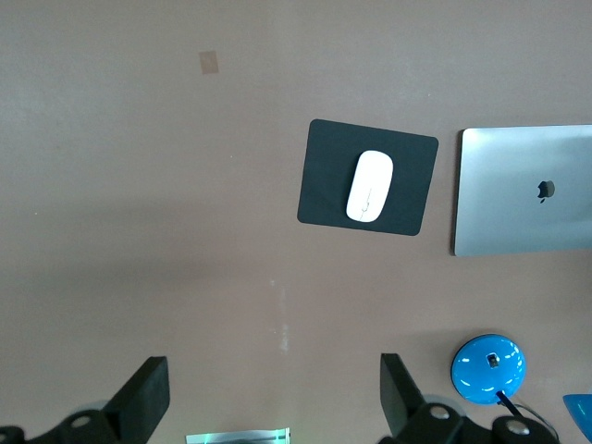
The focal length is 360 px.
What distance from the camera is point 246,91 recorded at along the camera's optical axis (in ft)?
1.716

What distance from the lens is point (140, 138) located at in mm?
527

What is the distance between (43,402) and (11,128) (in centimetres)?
46.2

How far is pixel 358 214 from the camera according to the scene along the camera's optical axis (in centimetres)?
57.0

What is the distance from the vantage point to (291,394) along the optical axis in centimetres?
65.5

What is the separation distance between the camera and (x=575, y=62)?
1.806 ft

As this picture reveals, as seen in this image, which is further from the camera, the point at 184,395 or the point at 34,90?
the point at 184,395

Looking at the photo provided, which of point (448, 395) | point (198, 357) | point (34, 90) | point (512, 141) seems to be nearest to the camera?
point (34, 90)

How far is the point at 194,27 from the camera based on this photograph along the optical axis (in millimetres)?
497

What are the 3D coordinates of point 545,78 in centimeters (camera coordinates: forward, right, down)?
(55.2, 38.3, -23.0)

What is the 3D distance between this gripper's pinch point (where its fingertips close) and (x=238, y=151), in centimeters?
42.5

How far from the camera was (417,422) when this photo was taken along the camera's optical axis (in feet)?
0.330

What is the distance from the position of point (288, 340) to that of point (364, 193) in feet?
0.943

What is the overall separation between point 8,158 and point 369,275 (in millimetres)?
580

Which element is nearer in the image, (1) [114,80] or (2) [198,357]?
(1) [114,80]

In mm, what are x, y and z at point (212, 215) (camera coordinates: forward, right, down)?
(563, -136, -16)

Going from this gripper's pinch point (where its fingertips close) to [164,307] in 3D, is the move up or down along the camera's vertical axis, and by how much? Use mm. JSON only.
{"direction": "down", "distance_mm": 73}

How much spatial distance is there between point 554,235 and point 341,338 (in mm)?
410

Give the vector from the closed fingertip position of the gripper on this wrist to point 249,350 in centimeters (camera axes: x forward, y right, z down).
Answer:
(46.1, -7.6, 15.5)

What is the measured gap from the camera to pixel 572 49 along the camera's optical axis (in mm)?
545

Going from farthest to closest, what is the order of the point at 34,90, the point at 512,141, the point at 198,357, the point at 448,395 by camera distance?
the point at 448,395
the point at 198,357
the point at 512,141
the point at 34,90

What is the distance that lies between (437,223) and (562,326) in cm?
33.6

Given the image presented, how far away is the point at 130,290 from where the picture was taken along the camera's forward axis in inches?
22.93

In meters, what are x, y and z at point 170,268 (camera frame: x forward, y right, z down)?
(0.579, -0.207, 0.069)

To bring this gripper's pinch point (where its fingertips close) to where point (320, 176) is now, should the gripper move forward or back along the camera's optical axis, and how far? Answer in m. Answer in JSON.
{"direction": "forward", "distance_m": 0.397}

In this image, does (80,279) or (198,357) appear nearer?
(80,279)

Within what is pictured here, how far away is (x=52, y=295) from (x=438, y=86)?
693 mm
